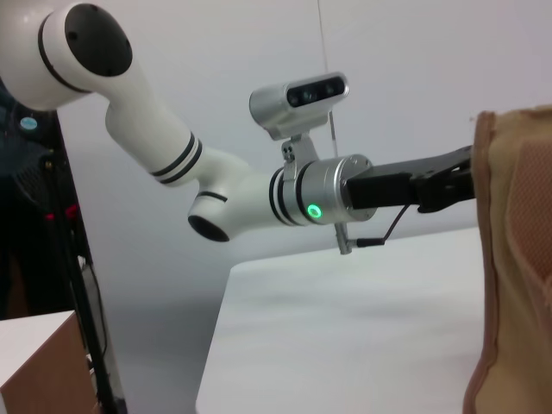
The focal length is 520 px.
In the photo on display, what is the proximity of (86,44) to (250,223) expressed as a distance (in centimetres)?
25.2

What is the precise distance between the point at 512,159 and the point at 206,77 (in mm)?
668

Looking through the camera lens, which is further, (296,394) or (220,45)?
(220,45)

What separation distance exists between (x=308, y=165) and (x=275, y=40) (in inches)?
12.71

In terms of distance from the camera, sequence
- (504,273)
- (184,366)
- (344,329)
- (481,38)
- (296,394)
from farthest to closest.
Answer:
(184,366), (481,38), (344,329), (296,394), (504,273)

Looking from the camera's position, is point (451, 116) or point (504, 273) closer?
point (504, 273)

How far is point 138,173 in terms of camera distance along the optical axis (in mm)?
855

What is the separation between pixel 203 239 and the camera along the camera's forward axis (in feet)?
2.90

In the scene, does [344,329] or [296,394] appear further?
[344,329]

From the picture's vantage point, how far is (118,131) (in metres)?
0.54

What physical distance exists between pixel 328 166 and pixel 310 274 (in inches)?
11.18

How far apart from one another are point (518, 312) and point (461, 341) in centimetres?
35.9

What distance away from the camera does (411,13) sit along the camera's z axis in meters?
0.78

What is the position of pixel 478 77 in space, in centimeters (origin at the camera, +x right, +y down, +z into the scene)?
(30.1, -20.1, 80.7)

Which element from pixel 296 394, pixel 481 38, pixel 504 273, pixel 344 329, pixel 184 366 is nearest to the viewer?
pixel 504 273

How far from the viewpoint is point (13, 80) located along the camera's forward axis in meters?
0.49

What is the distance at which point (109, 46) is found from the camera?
1.596 feet

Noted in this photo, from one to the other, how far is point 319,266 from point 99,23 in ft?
1.53

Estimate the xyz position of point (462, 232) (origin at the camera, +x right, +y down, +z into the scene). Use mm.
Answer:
(288, 39, 837)

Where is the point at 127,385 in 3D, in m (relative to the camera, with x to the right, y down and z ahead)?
(-0.282, 0.323, 0.961)

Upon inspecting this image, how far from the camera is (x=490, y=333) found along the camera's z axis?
0.679 feet

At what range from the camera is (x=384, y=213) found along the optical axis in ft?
2.84

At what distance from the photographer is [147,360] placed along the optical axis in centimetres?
94.6
